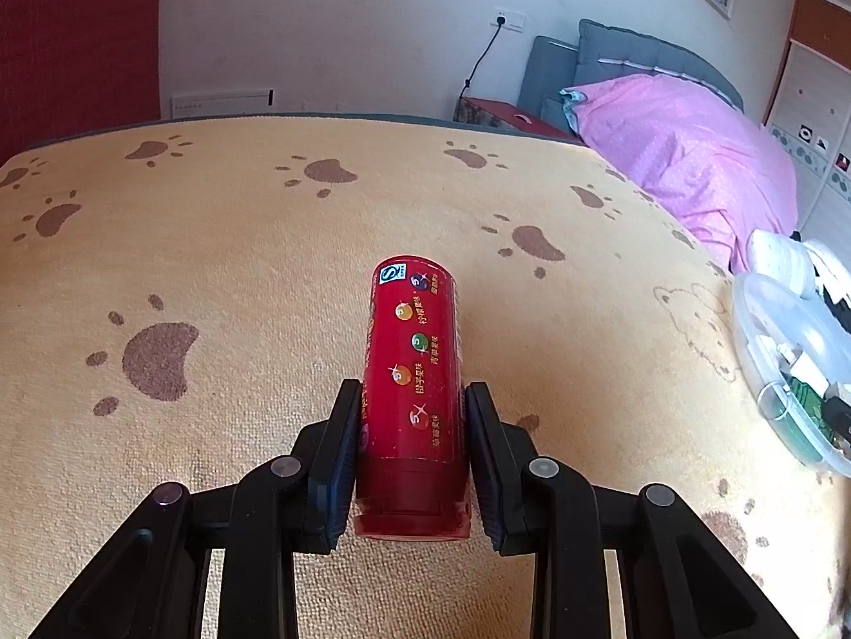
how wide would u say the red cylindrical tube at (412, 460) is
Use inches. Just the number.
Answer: 1.1
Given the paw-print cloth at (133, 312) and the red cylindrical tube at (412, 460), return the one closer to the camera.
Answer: red cylindrical tube
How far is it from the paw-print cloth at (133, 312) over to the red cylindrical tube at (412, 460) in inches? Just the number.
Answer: 6.3
